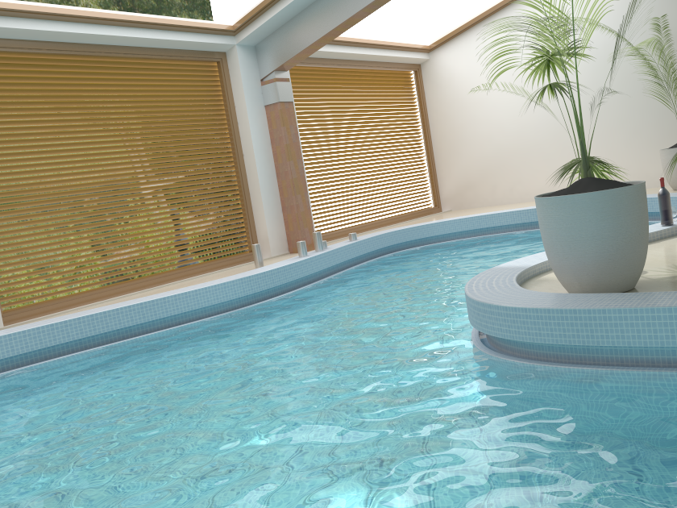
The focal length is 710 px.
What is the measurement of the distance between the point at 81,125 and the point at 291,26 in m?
3.17

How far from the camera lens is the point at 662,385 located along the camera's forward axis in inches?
133

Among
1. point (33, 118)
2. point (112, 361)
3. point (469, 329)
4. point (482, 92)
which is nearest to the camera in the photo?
point (469, 329)

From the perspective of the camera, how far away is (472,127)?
13855mm

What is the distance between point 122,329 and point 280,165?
4.15m

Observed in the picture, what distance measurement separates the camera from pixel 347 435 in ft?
11.2

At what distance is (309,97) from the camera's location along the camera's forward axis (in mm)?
12003

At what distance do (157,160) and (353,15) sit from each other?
3.19 metres

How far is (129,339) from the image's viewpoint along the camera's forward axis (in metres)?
6.96

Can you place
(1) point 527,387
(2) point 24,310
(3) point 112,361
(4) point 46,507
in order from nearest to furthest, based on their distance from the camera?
1. (4) point 46,507
2. (1) point 527,387
3. (3) point 112,361
4. (2) point 24,310

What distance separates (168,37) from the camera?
910 cm

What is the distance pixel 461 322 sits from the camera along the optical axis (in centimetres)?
542

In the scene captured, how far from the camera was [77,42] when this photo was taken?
8.32 meters

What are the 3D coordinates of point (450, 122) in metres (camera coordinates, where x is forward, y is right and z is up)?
(14.13, 2.22, 2.62)

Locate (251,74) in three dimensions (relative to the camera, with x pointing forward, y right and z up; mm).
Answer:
(10233, -1243, 2575)

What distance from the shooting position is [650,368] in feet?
11.9

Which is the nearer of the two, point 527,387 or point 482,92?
point 527,387

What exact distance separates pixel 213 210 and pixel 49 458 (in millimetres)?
6588

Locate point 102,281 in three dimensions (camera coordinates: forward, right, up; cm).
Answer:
(868, -285, -34)

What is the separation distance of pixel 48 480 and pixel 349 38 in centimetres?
982

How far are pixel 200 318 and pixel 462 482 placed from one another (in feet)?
17.0

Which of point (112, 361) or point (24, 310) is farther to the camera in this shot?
point (24, 310)

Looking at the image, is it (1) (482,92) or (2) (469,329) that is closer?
(2) (469,329)
